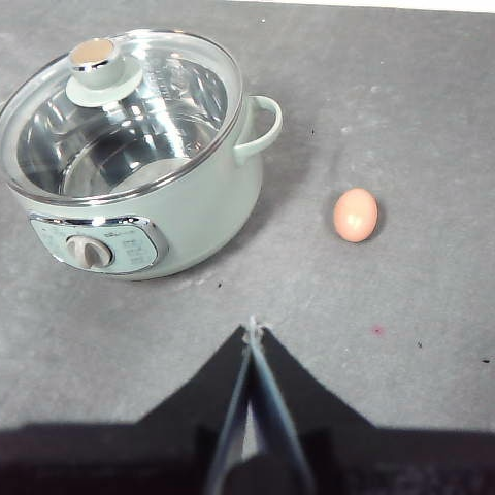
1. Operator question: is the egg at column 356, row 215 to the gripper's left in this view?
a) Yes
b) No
b) No
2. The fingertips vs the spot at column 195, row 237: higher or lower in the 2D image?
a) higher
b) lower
b) lower
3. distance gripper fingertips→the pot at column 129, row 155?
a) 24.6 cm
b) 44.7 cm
b) 44.7 cm
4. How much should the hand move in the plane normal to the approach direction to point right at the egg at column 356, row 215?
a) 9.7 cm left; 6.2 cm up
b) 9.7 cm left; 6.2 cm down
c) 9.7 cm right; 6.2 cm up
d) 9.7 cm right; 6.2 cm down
d) 9.7 cm right; 6.2 cm down
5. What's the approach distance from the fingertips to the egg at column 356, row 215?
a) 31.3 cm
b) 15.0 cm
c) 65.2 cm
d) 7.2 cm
a) 31.3 cm
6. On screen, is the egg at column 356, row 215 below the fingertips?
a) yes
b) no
b) no
